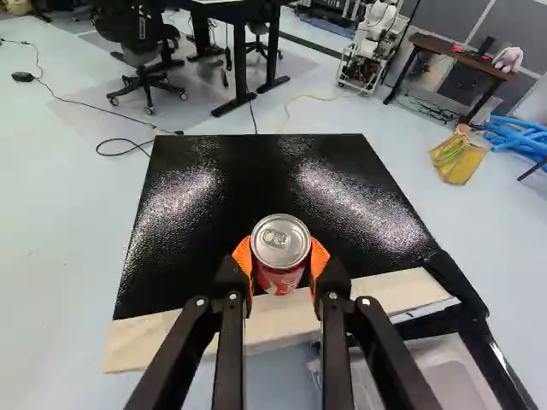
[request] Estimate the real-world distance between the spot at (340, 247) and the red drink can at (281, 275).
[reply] 0.16 metres.
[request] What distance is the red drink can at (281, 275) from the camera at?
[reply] 0.19 metres.
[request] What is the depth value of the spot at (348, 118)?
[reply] 2.20 metres.
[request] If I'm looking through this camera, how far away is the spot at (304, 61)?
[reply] 2.96 metres.
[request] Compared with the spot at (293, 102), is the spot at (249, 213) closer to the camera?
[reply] Yes.
